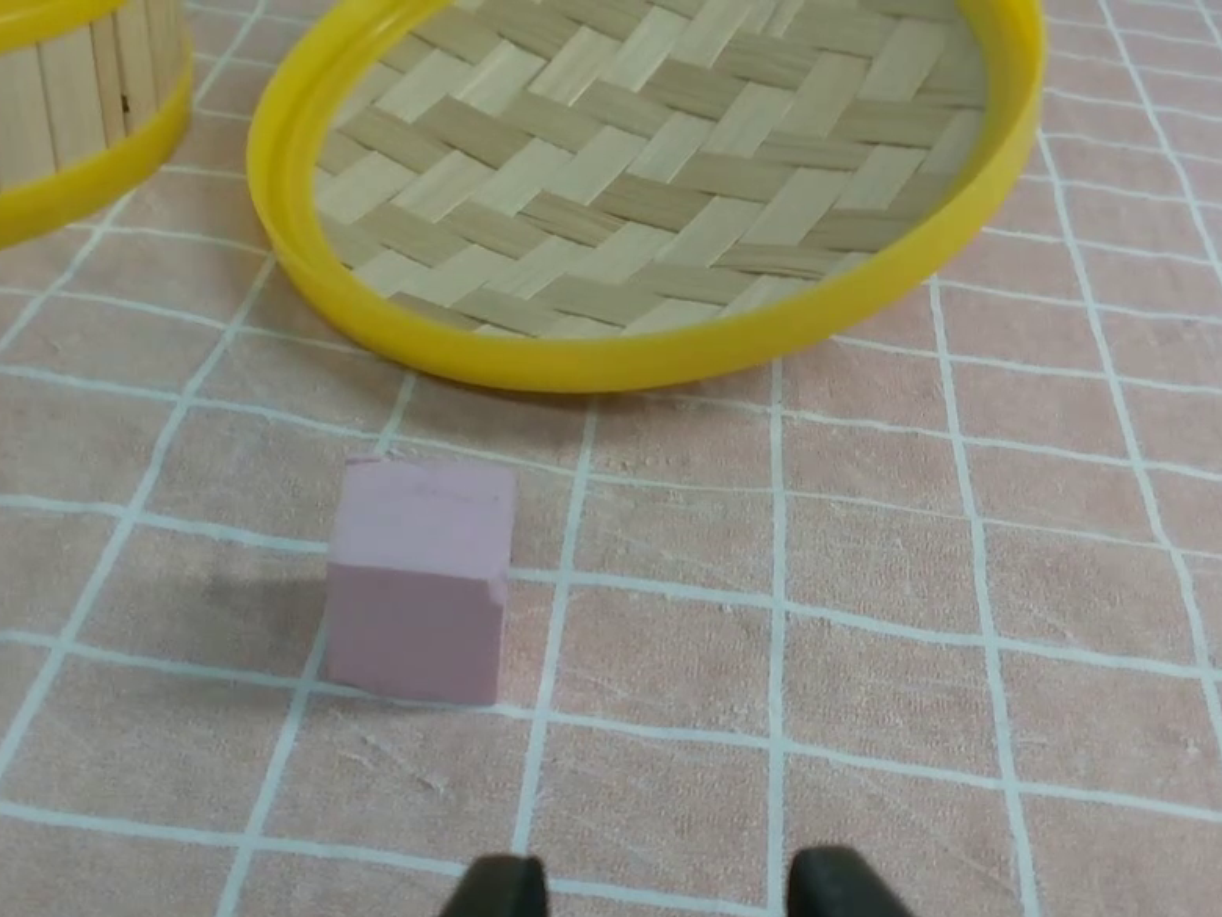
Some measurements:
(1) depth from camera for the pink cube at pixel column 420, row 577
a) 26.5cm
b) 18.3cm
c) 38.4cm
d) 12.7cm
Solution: a
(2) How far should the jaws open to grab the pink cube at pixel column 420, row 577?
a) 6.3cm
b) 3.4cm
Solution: b
